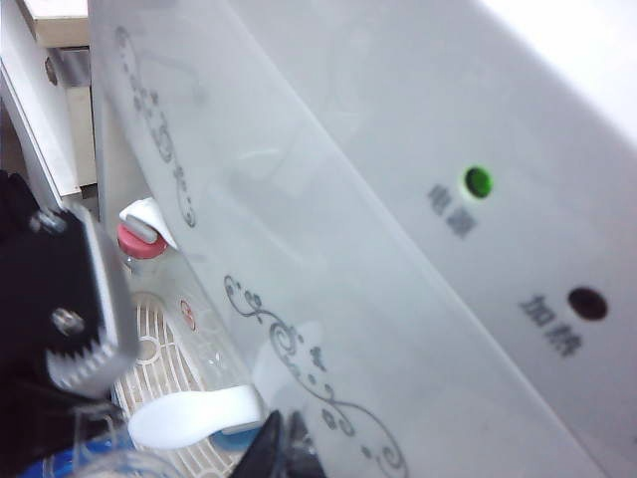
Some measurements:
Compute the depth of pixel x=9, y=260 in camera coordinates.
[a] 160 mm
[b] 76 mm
[a] 160 mm
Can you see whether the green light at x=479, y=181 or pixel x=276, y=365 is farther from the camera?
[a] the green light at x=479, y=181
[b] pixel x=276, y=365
[b] pixel x=276, y=365
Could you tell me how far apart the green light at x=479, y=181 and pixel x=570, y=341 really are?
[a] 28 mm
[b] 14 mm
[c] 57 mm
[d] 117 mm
[a] 28 mm
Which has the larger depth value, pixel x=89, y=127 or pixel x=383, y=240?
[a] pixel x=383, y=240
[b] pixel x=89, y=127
[b] pixel x=89, y=127
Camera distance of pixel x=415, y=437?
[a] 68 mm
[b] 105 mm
[b] 105 mm
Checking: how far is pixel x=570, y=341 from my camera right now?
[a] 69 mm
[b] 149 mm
[a] 69 mm
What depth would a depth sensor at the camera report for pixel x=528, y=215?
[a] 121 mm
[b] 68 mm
[b] 68 mm
